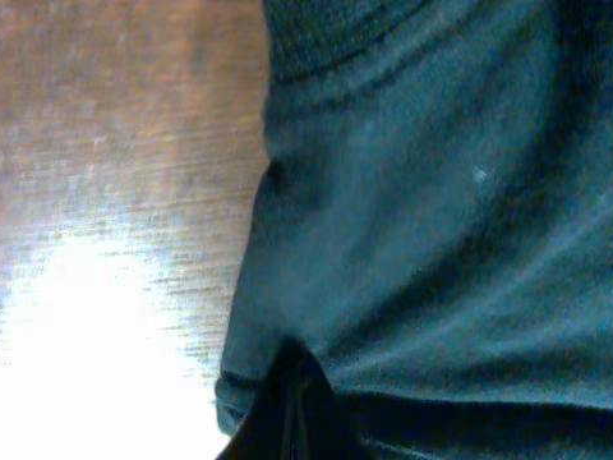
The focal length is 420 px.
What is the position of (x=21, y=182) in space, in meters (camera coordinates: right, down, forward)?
(-0.056, -0.009, 0.080)

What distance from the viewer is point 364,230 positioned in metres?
0.08

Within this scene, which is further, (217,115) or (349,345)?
(349,345)

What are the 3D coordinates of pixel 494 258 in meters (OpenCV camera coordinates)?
(0.038, 0.006, 0.085)

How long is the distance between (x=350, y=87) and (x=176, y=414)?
9.4 centimetres

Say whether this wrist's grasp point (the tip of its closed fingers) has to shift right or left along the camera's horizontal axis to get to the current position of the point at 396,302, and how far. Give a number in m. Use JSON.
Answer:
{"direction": "right", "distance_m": 0.022}

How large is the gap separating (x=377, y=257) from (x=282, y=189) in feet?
0.08

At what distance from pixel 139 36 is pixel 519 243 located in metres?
0.08

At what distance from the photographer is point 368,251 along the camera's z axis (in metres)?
0.09

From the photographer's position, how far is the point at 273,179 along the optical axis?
7.8cm

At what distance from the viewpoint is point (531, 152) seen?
0.08 metres

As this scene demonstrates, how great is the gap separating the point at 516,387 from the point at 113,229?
104 mm

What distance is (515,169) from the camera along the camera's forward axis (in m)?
0.08

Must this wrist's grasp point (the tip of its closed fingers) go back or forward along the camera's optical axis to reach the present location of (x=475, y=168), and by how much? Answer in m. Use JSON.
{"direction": "back", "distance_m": 0.017}

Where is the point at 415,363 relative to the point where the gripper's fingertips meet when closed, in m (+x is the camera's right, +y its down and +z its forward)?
(0.029, -0.002, 0.006)

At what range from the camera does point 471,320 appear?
0.09 meters

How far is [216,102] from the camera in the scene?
7.4cm

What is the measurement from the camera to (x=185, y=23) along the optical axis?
0.223ft

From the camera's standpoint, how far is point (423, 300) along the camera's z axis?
0.297ft

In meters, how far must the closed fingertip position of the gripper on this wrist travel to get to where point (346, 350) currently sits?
0.01

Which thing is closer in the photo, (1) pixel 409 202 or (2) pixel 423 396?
(1) pixel 409 202

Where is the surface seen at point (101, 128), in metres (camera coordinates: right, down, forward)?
(-0.038, -0.019, 0.075)

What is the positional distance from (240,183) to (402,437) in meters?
0.09

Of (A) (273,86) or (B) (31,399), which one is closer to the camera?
(A) (273,86)
